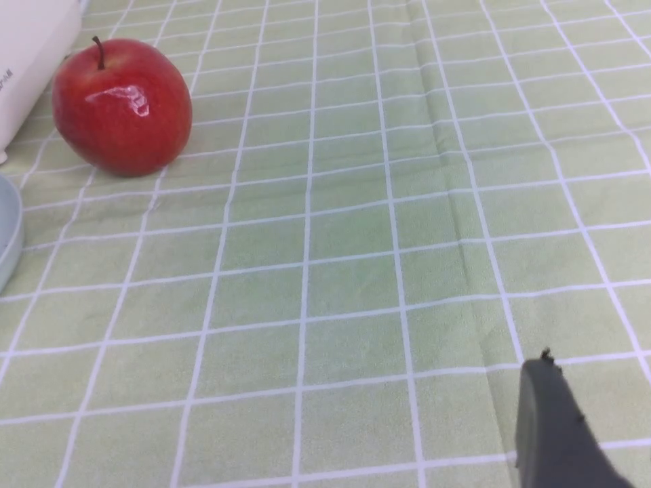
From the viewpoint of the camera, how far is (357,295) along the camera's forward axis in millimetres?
301

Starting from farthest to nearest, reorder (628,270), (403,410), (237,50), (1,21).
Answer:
(237,50), (1,21), (628,270), (403,410)

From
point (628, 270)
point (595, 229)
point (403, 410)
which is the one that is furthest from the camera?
point (595, 229)

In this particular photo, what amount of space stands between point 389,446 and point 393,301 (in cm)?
7.6

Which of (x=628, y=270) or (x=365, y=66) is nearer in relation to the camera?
(x=628, y=270)

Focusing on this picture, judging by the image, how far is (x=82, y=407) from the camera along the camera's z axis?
0.281 m

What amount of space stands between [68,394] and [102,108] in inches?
6.49

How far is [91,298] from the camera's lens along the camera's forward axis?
0.332m

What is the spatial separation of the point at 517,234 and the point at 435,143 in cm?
9.8

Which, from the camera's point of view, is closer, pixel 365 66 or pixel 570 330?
pixel 570 330

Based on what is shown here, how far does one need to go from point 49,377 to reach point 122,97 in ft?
0.529

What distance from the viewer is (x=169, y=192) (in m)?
0.392

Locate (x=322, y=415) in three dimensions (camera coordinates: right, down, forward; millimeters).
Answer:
(-1, 71, 255)

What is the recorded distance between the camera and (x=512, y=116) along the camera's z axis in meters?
0.393

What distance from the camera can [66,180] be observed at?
1.384 feet

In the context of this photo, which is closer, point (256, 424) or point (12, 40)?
point (256, 424)

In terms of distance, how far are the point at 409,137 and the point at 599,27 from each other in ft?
0.632

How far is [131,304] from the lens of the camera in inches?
12.73

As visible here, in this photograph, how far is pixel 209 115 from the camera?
0.457m

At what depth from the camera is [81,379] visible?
29.3cm

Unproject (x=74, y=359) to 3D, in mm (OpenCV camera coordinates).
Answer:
(-119, 55, 303)

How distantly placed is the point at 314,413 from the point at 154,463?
0.067 meters

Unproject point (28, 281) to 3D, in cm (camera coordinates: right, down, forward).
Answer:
(-16.2, 2.1, 35.1)
